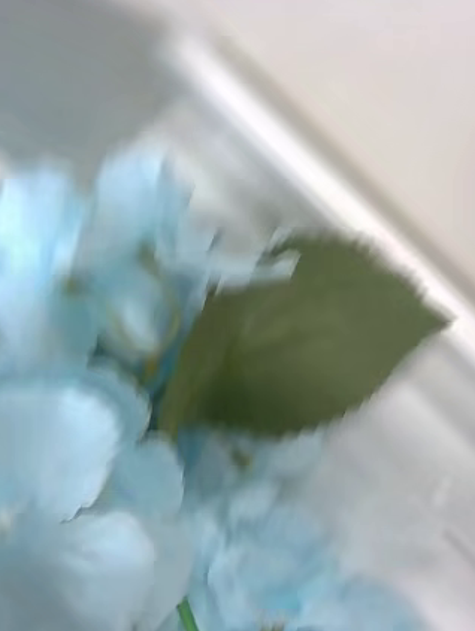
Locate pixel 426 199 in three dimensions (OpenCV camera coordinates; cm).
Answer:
(8.1, -4.9, 25.1)

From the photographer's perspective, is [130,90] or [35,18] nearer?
[35,18]

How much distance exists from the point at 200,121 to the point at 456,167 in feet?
0.36

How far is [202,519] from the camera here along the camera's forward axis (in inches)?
7.48

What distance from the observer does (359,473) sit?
242 millimetres

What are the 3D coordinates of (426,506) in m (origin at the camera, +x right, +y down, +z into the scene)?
(0.080, 0.081, 0.237)

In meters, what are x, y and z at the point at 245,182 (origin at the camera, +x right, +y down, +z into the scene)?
(0.004, -0.056, 0.257)

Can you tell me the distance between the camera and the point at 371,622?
0.17 meters

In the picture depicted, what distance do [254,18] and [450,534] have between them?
239 mm

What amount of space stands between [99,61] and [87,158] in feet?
0.14

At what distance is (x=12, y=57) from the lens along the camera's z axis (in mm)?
190

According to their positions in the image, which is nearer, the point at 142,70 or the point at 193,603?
the point at 193,603

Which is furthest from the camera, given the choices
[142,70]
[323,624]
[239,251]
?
[239,251]

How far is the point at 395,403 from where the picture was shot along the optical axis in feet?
0.79

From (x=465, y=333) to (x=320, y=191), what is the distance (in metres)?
0.07

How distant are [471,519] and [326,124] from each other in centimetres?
18.0

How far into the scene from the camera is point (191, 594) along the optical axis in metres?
0.18

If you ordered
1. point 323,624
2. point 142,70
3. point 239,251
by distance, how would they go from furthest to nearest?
point 239,251, point 142,70, point 323,624

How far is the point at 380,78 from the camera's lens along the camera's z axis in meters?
0.26

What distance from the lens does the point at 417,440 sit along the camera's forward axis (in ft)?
0.78

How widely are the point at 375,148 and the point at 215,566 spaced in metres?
0.18

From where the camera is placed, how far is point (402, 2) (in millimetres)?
254

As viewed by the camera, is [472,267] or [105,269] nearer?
[105,269]
